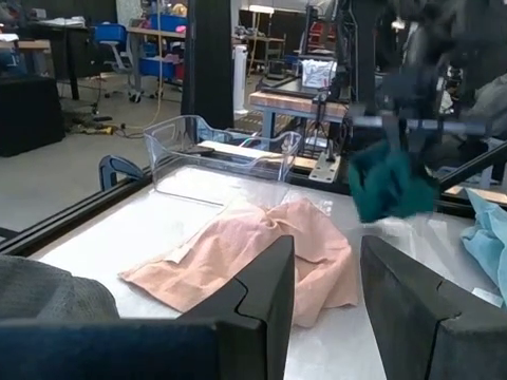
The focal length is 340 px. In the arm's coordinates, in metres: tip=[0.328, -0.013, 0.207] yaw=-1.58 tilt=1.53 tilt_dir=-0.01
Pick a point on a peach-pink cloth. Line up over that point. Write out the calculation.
Peach-pink cloth: pixel (182, 276)
Going straight down, the gripper lands: below the image
Gap right in the image ≈ -0.131 m
Gap up in the image ≈ 0.246 m
Image right, in the arm's axes = (cos(yaw), sin(yaw)) = (cos(-1.58), sin(-1.58)) = (-0.009, -1.000)
Image up, in the arm's axes = (-sin(yaw), cos(yaw)) = (1.000, -0.009)
Move = gap right × image right + gap up × image up = -0.131 × (-0.009, -1.000) + 0.246 × (1.000, -0.009) = (0.247, 0.129) m
Target = tip + move = (0.328, -0.013) + (0.247, 0.129) = (0.575, 0.116) m
Length of the move = √(0.247² + 0.129²) = 0.279 m
Lined up already (within 0.02 m)? 0.279 ≥ 0.02, so no
